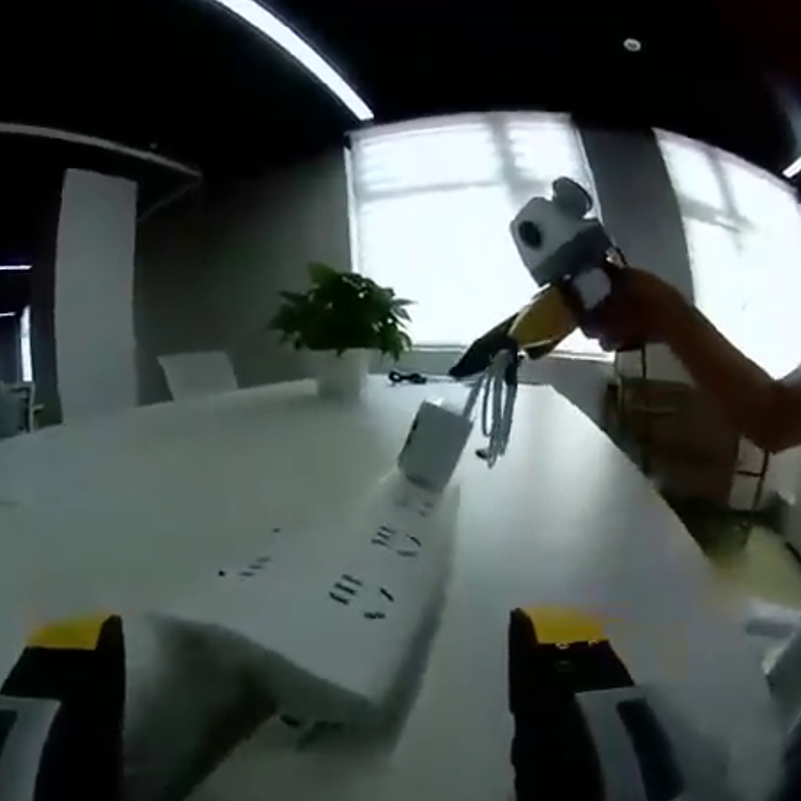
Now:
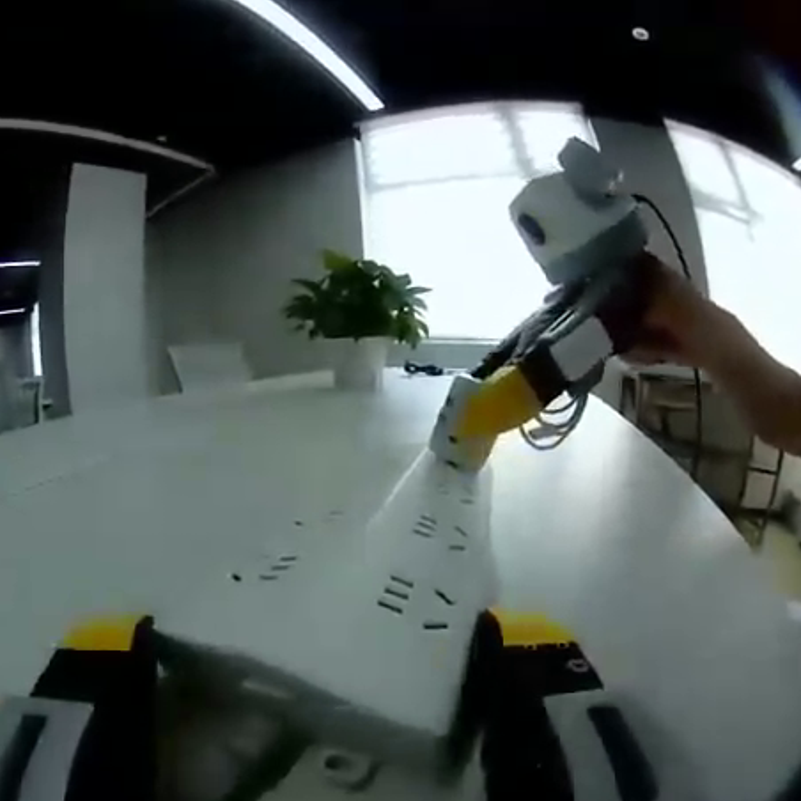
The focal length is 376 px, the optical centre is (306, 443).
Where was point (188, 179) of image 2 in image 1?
[178, 187]
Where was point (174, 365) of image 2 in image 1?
[164, 374]
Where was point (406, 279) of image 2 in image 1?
[390, 292]
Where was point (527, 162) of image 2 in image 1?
[513, 171]
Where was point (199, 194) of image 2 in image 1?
[189, 201]
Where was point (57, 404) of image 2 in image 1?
[48, 411]
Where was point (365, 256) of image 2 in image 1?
[353, 267]
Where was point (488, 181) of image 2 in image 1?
[474, 191]
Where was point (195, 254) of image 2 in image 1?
[185, 261]
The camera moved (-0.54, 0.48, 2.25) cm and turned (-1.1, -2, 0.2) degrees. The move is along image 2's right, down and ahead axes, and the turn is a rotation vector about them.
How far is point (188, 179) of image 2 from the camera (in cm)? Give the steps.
Same point in image 1: (178, 187)
Lens distortion: too large to triangulate
Estimated depth ≈ 258.6 cm
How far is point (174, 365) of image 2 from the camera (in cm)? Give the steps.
Same point in image 1: (164, 374)
Lens distortion: too large to triangulate
Estimated depth ≈ 138.0 cm
